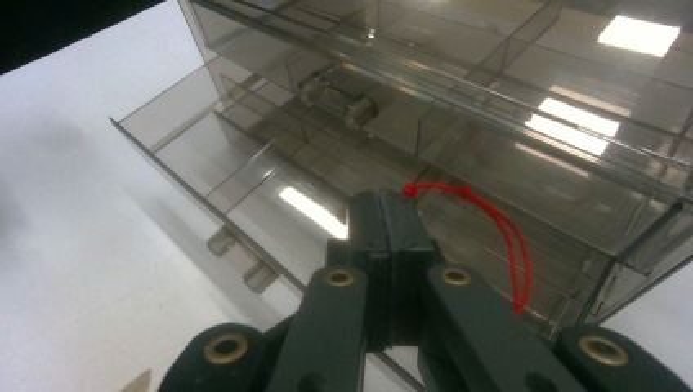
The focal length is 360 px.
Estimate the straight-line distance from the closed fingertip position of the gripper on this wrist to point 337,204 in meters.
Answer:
0.104

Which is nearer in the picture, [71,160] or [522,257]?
[522,257]

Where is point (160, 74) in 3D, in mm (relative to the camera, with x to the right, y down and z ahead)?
(-173, -114, 330)

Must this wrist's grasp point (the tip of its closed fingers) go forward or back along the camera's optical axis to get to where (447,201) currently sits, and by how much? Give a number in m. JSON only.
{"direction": "forward", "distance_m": 0.100}

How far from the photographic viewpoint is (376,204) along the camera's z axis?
10.4cm

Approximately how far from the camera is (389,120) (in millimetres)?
133

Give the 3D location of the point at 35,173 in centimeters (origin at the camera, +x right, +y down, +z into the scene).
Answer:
(-23.1, -1.6, 26.2)

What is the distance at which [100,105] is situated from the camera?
30.8cm

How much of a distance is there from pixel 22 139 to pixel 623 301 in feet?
1.316

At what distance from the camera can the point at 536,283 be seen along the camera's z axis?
17.6 cm

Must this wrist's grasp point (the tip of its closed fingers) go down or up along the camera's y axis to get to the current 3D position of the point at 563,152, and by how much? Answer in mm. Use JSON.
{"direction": "up", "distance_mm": 18}

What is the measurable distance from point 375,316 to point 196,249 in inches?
6.26

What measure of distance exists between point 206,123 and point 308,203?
0.083 metres

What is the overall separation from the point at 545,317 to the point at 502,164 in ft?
0.325

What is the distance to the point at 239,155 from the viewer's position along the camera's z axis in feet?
0.813

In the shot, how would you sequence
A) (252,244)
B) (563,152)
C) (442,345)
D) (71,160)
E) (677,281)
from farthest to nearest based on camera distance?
1. (71,160)
2. (677,281)
3. (252,244)
4. (563,152)
5. (442,345)

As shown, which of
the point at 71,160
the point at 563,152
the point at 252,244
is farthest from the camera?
the point at 71,160

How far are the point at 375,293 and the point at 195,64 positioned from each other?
33.0 cm

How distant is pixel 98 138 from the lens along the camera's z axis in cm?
28.1

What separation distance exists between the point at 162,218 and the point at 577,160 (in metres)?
0.223

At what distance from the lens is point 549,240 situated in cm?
18.6

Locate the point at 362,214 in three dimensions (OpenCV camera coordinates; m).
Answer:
(0.004, 0.005, 0.095)

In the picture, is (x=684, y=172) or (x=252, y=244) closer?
(x=684, y=172)

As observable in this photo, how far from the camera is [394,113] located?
129mm

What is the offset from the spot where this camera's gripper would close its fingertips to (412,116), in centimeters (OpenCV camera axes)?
(1.4, -3.4, 1.2)

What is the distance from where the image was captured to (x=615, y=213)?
93 millimetres
